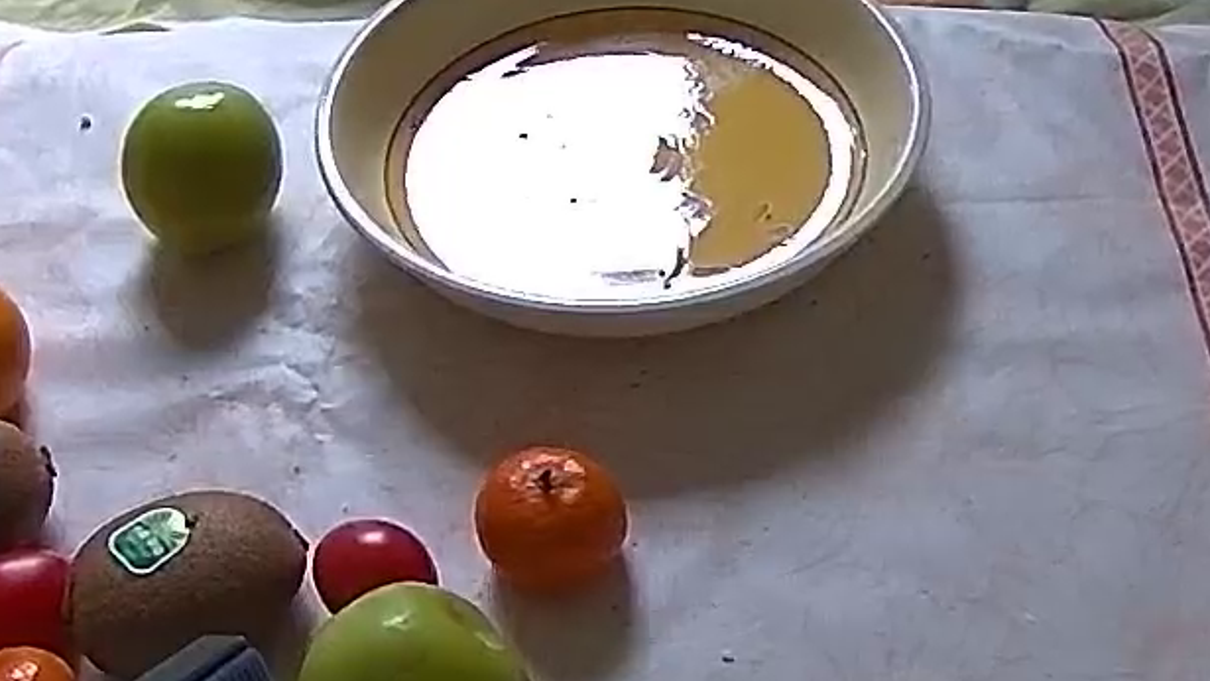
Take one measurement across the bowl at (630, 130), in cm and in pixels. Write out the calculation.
Physical size ≈ 20.0 cm
Endpoints: (317, 144), (922, 117)
Apparent size = √((922 − 317)² + (144 − 117)²) = 606 px
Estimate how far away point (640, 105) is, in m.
0.520
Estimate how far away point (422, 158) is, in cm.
50.1
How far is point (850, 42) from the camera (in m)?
0.520
